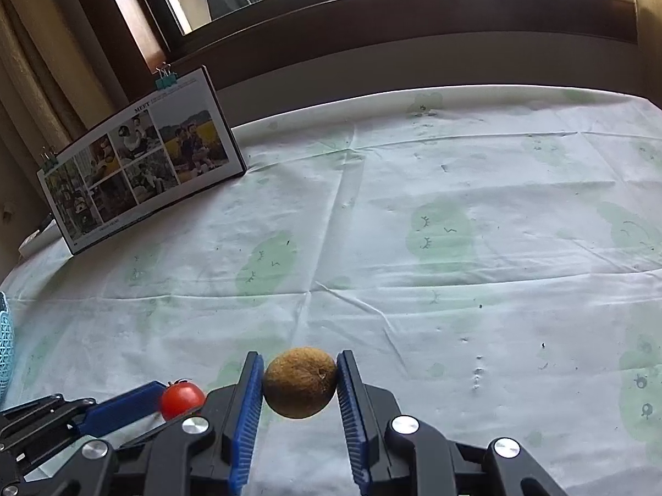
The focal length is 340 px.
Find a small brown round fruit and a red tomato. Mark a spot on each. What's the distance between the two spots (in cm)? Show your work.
Small brown round fruit: pixel (301, 377), depth ≈ 11.1 cm
Red tomato: pixel (182, 397), depth ≈ 15.9 cm
Offset across the image ≈ 6.8 cm
Depth offset = 15.9 − 11.1 = 4.8 cm
Straight-line distance = √(offset across the image² + depth offset²) = √(6.8² + 4.8²) = 8.3 cm
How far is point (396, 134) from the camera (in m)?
0.32
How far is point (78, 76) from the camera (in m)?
0.61
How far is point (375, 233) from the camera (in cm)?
22.8
